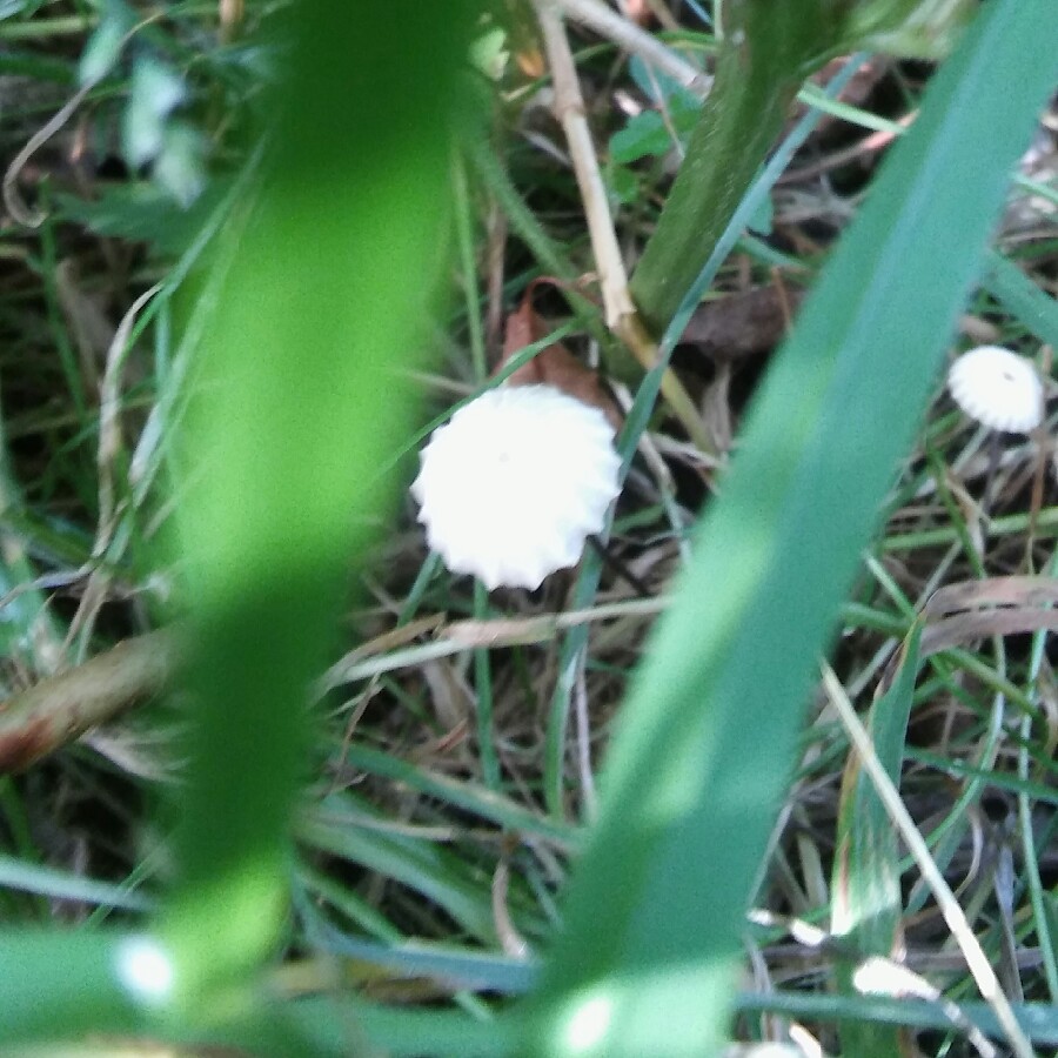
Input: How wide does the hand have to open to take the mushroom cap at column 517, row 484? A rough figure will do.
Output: Approx. 12 millimeters.
